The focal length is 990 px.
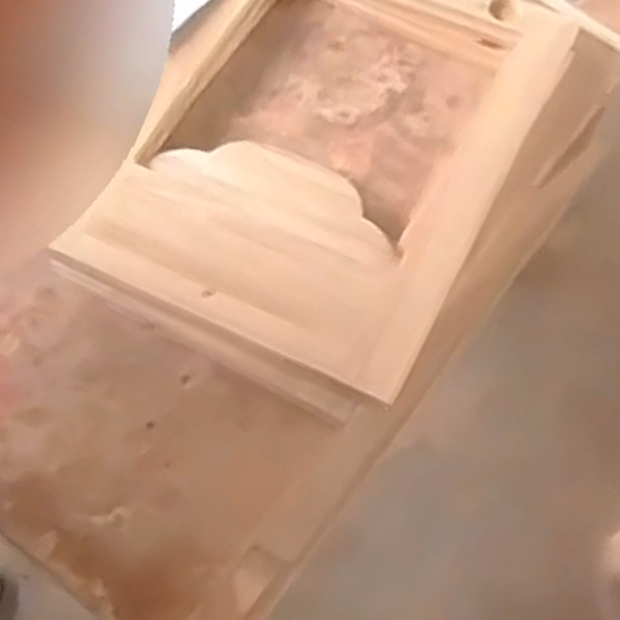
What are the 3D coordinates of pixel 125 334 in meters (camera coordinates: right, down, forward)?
(-0.161, 0.021, 0.855)

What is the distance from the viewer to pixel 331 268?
866mm

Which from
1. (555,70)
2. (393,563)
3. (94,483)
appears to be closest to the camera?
(94,483)

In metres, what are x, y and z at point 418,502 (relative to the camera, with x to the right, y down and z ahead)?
(0.184, 0.327, 1.674)

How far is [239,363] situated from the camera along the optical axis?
84.8cm

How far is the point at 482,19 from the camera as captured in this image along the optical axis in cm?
105.3

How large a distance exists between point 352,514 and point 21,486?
869 mm

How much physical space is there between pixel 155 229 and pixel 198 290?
69 millimetres

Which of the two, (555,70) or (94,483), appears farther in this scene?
(555,70)

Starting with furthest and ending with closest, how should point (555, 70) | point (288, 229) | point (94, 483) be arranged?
1. point (555, 70)
2. point (288, 229)
3. point (94, 483)

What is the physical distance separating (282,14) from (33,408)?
0.514m

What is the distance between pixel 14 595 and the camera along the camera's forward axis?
1495mm

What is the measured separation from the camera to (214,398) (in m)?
0.836

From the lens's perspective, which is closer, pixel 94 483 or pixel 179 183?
pixel 94 483

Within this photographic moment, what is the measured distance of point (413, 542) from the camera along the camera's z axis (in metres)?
1.717

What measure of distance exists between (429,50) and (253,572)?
68.7 centimetres

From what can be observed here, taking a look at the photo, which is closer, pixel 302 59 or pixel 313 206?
pixel 313 206

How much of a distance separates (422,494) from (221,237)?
0.915 metres

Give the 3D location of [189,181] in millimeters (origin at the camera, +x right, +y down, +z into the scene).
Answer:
(-111, -117, 902)

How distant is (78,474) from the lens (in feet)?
2.640

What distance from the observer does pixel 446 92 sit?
1017mm

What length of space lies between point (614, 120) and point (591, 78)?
1.042m

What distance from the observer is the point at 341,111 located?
1005 millimetres
